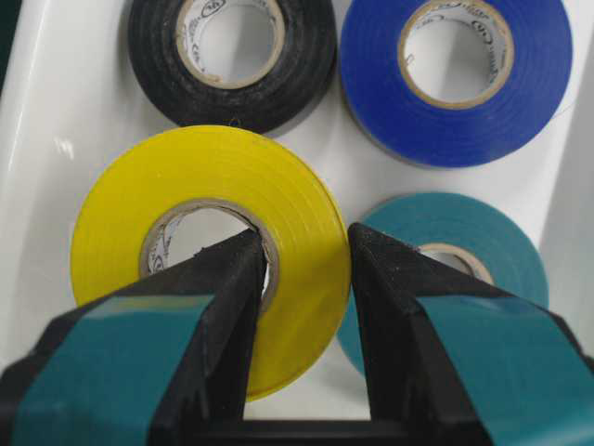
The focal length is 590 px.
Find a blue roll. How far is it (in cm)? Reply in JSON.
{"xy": [526, 34], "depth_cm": 18.4}
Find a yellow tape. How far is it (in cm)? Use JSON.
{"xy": [180, 166], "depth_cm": 12.5}
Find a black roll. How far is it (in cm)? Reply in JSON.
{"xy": [261, 106], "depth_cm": 18.8}
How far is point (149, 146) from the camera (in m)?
0.125
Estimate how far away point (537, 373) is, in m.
0.063
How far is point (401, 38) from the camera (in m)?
0.186
